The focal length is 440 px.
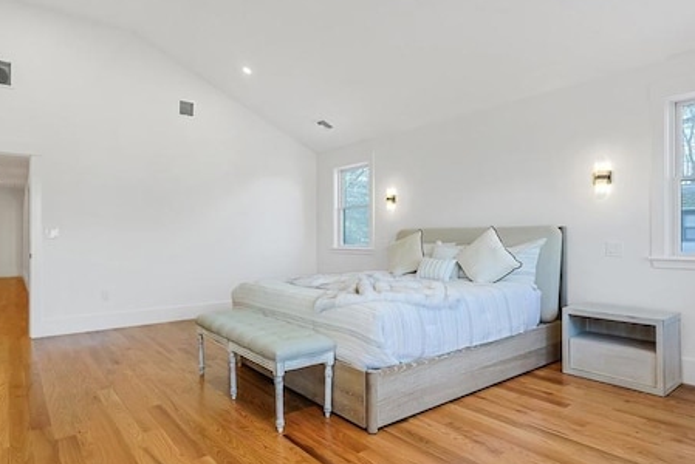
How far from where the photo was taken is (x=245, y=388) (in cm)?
333

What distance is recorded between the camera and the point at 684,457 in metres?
2.32

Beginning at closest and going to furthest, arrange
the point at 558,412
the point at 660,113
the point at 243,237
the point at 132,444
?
the point at 132,444 → the point at 558,412 → the point at 660,113 → the point at 243,237

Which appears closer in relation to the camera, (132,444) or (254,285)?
(132,444)

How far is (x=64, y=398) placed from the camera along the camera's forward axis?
311 cm

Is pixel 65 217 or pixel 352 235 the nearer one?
pixel 65 217

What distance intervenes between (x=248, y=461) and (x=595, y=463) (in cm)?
178

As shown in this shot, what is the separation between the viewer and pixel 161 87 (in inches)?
226

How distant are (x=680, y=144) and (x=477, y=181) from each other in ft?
5.99

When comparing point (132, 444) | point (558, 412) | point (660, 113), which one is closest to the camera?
point (132, 444)

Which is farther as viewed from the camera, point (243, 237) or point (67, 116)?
point (243, 237)

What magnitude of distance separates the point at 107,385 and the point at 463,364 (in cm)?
273

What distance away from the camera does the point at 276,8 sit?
14.0 ft

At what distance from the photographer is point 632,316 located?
3310 mm

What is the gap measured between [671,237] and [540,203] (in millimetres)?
1108

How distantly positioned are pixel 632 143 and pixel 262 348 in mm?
3444

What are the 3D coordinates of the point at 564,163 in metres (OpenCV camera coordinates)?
(2.06, -0.66, 4.18)

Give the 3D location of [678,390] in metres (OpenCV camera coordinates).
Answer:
(2.49, 1.19, 3.33)

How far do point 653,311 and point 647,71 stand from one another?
1952mm

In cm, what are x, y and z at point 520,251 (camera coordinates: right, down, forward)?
(163, 18, 413)

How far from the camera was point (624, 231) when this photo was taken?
12.4ft

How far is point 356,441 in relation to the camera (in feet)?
8.12

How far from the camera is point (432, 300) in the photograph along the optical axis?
3019 millimetres
